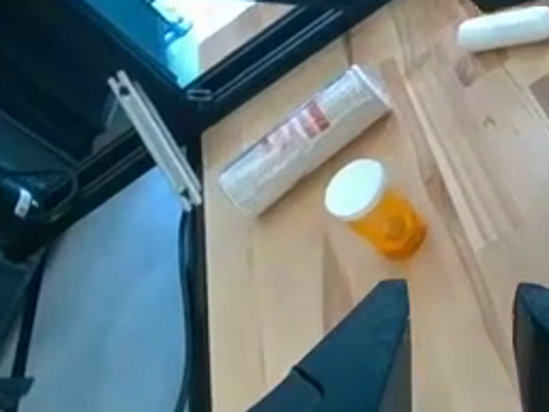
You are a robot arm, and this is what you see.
the spot at <254, 387> camera depth - 520 mm
the spot at <470, 282>–the spot at <254, 387> distance - 180 mm
the spot at <470, 282> camera distance - 441 mm
the spot at <114, 18> depth estimate - 710 mm
the spot at <123, 153> distance from the spot at <125, 357> - 1475 mm
camera depth of the spot at <97, 380> - 2224 mm
